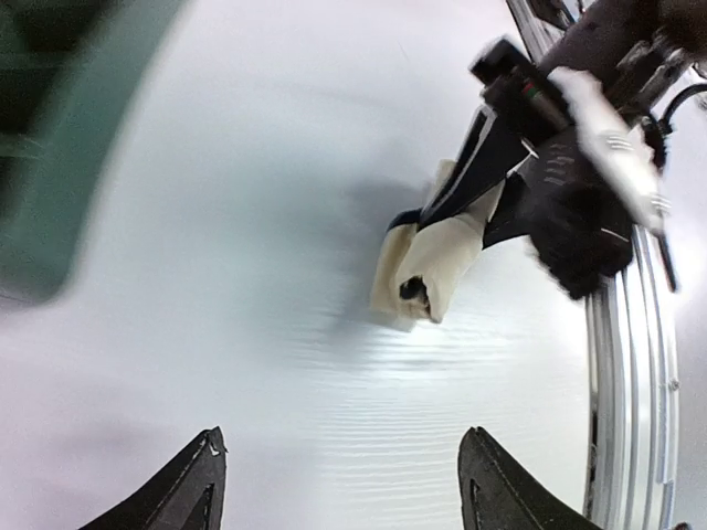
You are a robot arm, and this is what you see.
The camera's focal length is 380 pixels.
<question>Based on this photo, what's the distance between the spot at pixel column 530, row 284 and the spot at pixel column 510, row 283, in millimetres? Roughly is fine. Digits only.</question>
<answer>19</answer>
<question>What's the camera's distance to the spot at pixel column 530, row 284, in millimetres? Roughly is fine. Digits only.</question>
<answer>247</answer>
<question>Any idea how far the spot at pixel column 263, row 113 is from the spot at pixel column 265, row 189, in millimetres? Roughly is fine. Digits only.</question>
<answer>63</answer>
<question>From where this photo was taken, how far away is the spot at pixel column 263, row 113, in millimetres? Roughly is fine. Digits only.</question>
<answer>250</answer>
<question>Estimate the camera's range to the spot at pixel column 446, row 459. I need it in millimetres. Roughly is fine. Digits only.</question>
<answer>195</answer>
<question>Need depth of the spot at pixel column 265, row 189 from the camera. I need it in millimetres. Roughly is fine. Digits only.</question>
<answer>231</answer>
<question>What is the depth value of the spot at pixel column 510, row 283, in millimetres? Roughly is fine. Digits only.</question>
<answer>244</answer>
